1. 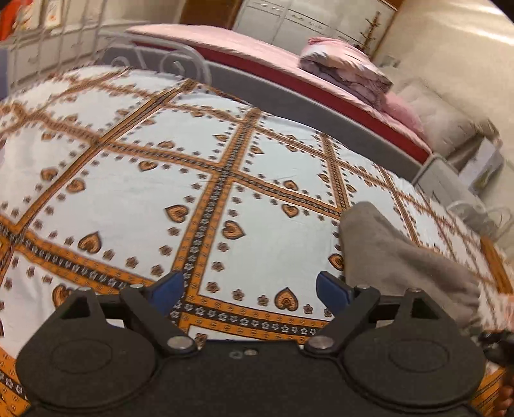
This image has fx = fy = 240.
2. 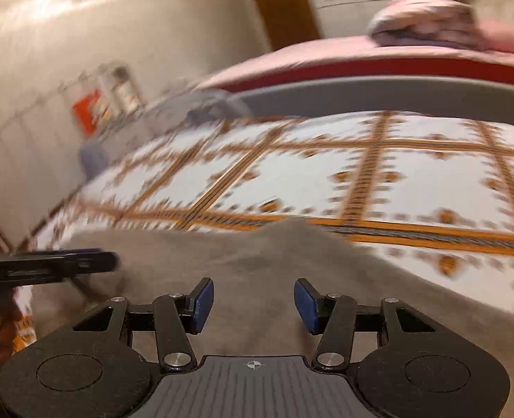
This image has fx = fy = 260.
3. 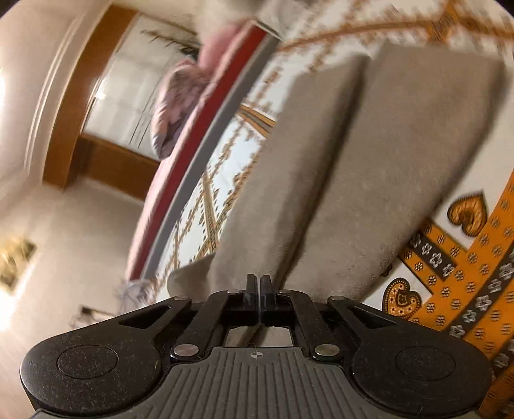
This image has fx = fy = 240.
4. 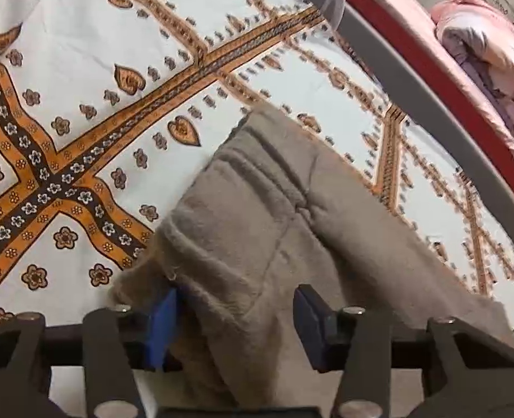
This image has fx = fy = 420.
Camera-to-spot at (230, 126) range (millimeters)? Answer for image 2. 538
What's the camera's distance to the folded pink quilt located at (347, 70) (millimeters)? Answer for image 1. 1031
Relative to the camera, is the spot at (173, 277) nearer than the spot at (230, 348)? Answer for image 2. no
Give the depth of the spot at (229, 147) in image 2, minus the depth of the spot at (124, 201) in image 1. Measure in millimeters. 202
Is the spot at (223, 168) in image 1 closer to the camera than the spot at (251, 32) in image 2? yes
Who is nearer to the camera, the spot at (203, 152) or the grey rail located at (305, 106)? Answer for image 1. spot at (203, 152)
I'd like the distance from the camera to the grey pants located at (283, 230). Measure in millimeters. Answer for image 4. 190
